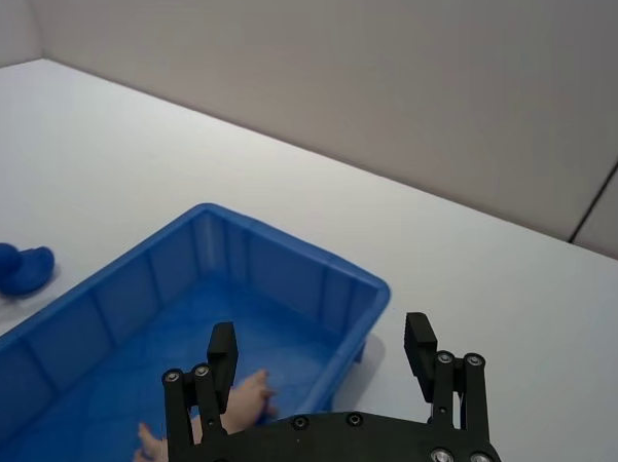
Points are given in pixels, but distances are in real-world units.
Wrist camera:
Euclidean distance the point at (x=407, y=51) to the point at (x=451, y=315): 0.284 m
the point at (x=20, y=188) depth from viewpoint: 0.464 m
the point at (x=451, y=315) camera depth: 0.357 m
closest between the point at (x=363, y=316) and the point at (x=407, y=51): the point at (x=363, y=316)
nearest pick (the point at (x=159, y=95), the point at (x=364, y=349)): the point at (x=364, y=349)
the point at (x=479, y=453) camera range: 0.103 m
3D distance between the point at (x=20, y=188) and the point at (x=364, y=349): 0.430 m
